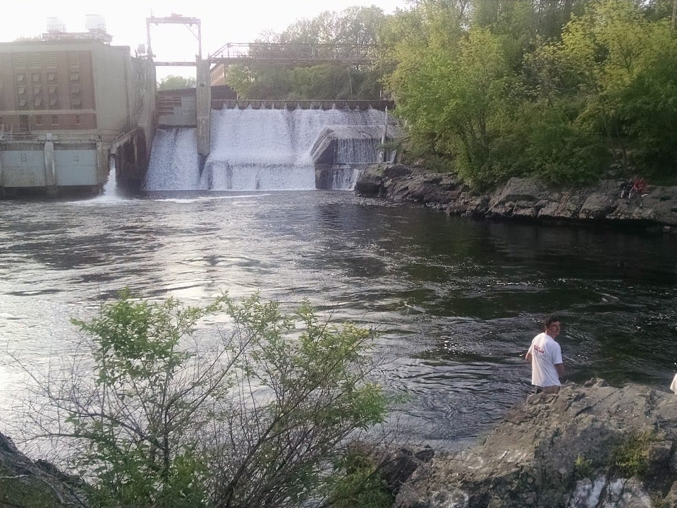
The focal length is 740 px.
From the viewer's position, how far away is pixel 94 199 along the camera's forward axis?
140ft

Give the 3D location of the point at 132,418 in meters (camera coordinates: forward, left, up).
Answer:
(5.77, 1.59, -1.27)

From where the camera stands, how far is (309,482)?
5603 mm

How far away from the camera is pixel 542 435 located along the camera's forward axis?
20.5 feet

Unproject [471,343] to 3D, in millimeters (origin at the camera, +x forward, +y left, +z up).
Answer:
(13227, -2398, -1622)

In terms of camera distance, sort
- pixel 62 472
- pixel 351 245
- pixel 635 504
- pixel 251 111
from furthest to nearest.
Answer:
pixel 251 111
pixel 351 245
pixel 62 472
pixel 635 504

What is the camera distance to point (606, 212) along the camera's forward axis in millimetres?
28523

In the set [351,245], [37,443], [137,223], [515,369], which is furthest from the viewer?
[137,223]

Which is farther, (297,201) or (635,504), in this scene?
(297,201)

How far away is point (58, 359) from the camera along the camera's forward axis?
12368mm

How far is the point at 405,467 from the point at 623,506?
2098 millimetres

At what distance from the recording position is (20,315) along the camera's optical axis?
15.5 m

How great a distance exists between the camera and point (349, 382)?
595cm

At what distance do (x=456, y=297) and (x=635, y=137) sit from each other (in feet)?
61.6

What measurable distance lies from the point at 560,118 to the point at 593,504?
28.0m

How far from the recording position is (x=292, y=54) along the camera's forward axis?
5935 cm

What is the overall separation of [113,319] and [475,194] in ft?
99.0

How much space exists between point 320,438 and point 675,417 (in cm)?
326

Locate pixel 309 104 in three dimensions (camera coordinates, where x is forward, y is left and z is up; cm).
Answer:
(5191, 204, 1046)

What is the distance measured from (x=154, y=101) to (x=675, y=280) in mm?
43151

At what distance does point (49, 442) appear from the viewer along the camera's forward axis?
9.34 meters

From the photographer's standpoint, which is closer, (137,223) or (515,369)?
(515,369)

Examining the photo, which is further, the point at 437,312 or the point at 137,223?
the point at 137,223
